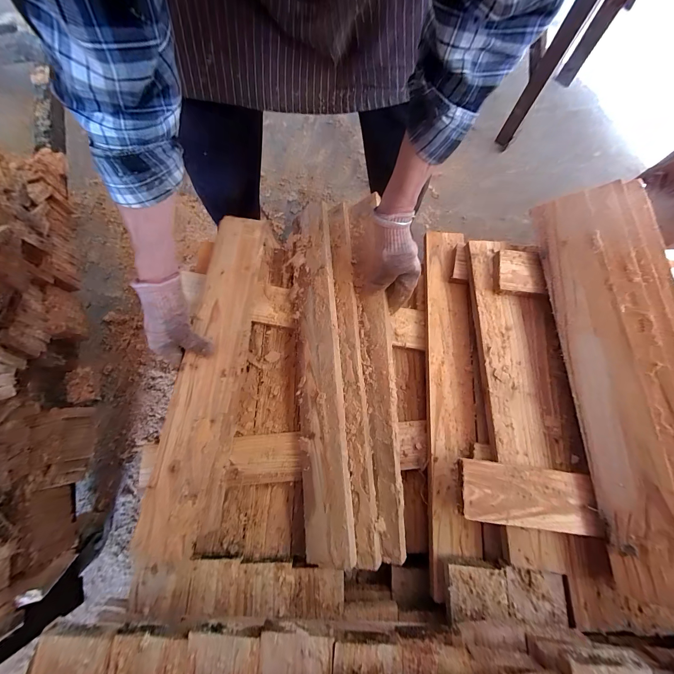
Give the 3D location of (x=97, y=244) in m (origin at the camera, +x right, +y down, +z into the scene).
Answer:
(-0.780, -0.300, 0.923)

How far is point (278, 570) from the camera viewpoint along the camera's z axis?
0.401 metres

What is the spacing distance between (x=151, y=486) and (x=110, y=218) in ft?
3.206

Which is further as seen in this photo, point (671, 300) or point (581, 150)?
point (581, 150)

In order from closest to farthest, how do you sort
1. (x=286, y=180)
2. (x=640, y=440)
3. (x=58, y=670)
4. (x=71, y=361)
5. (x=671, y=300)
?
(x=58, y=670), (x=640, y=440), (x=671, y=300), (x=71, y=361), (x=286, y=180)

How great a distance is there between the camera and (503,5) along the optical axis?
0.220 metres

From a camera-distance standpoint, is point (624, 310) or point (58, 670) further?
point (624, 310)

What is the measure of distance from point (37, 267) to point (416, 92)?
0.794 m

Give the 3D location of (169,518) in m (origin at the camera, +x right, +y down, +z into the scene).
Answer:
(-0.221, 0.239, 0.373)

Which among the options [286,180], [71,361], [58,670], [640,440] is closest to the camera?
[58,670]

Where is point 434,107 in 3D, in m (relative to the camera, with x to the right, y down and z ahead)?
(0.105, -0.247, 0.306)

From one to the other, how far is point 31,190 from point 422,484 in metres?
1.025

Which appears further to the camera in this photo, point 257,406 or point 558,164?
point 558,164

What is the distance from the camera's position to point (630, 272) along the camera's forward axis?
1.288 ft

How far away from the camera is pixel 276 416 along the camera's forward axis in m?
0.480

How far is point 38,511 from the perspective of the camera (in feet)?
1.715

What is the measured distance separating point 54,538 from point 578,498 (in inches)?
34.15

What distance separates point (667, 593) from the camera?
310 mm

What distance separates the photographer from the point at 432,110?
30.7 centimetres

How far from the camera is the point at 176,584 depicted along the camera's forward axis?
15.55 inches

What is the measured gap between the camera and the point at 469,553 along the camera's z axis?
399 mm

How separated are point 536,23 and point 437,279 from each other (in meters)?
0.316

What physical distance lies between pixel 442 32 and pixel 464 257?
0.308m
